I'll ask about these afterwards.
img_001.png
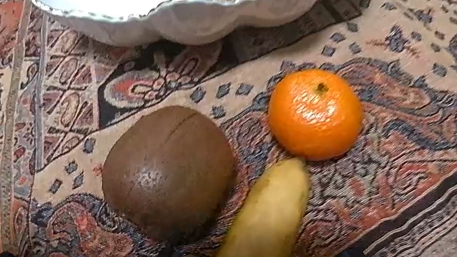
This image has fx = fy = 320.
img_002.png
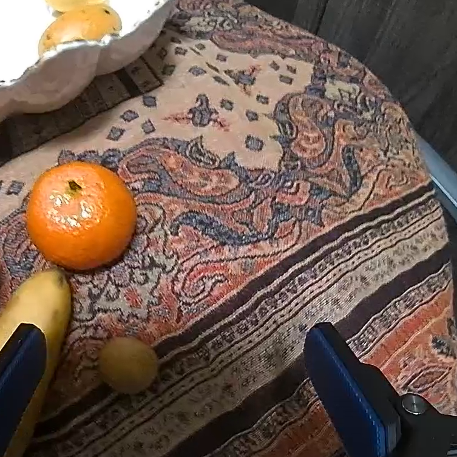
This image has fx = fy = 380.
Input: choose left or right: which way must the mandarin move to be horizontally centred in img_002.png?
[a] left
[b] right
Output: [b]
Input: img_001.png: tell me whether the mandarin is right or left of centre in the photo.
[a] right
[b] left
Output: [a]
